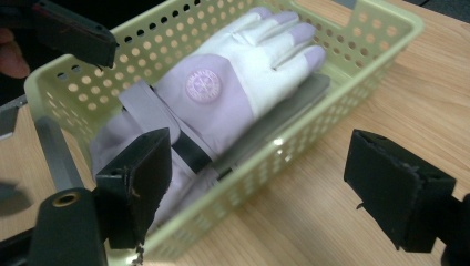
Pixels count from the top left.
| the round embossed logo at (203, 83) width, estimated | 1.1in |
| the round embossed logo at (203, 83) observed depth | 7.9in |
